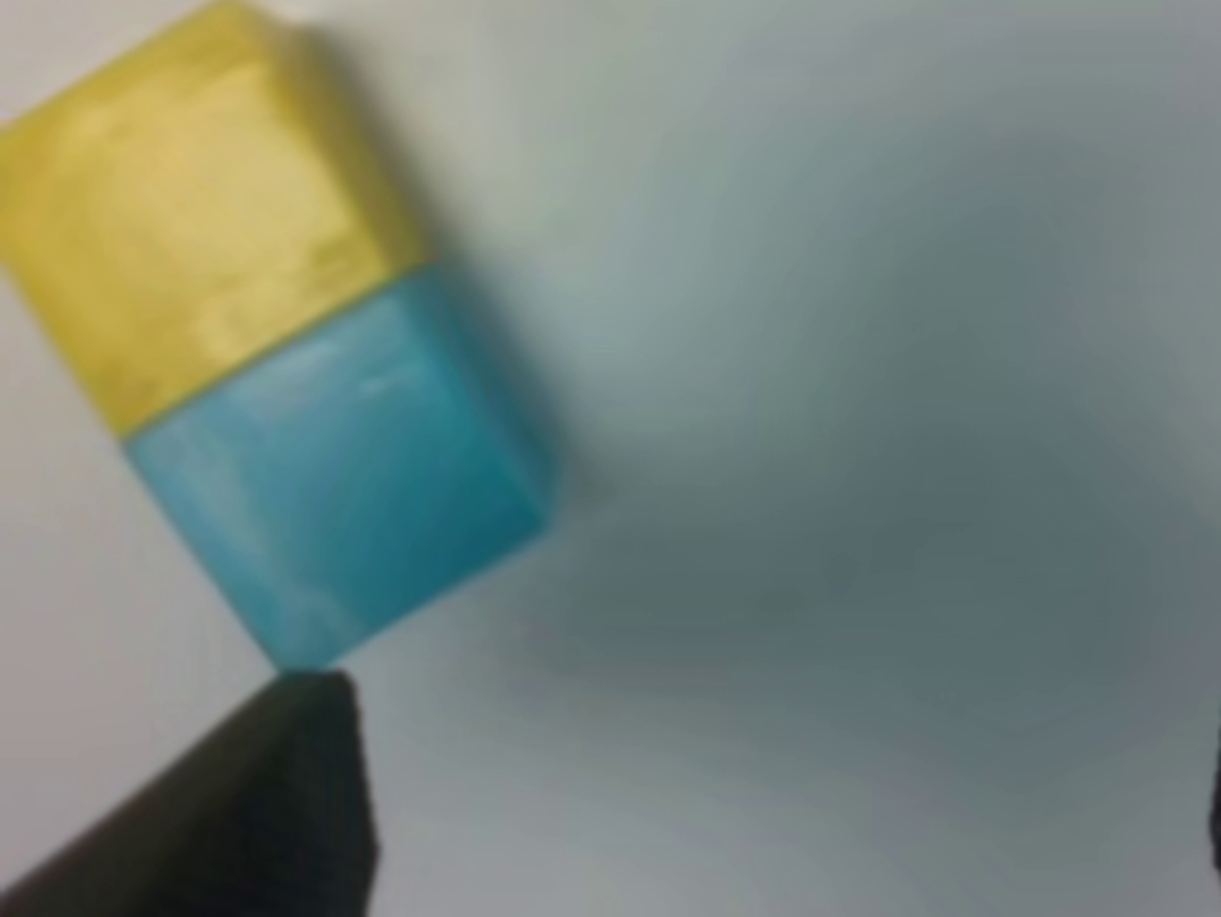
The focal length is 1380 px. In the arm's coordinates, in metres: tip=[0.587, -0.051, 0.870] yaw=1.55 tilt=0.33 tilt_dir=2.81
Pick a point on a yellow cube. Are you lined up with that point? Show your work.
Yellow cube: pixel (198, 203)
Going straight down, the gripper lands at: (656, 508)
Offset right in the image ≈ -0.060 m
Offset up in the image ≈ 0.046 m
Image right, in the arm's axes = (cos(yaw), sin(yaw)) = (cos(1.55), sin(1.55)) = (0.021, 1.000)
Image up, in the arm's axes = (-sin(yaw), cos(yaw)) = (-1.000, 0.021)
Move = offset right · image right + offset up · image up = -0.060 · (0.021, 1.000) + 0.046 · (-1.000, 0.021) = (-0.047, -0.059) m
Goal = tip + move = (0.587, -0.051) + (-0.047, -0.059) = (0.540, -0.110) m
Distance to move = √((-0.047)² + (-0.059)²) = 0.075 m
Lined up (within 0.02 m)? 0.075 ≥ 0.02, so no
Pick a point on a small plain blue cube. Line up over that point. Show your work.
Small plain blue cube: pixel (350, 475)
Going straight down, the gripper lands at: (656, 508)
Offset right in the image ≈ -0.043 m
Offset up in the image ≈ 0.011 m
Image right, in the arm's axes = (cos(yaw), sin(yaw)) = (cos(1.55), sin(1.55)) = (0.021, 1.000)
Image up, in the arm's axes = (-sin(yaw), cos(yaw)) = (-1.000, 0.021)
Move = offset right · image right + offset up · image up = -0.043 · (0.021, 1.000) + 0.011 · (-1.000, 0.021) = (-0.012, -0.043) m
Goal = tip + move = (0.587, -0.051) + (-0.012, -0.043) = (0.575, -0.094) m
Distance to move = √((-0.012)² + (-0.043)²) = 0.045 m
Already lined up (within 0.02 m)? 0.045 ≥ 0.02, so no
